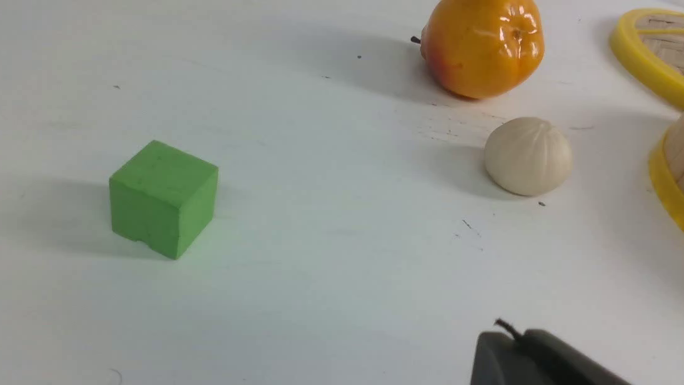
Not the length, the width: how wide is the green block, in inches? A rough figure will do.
2 inches
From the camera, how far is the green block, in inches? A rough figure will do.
9 inches
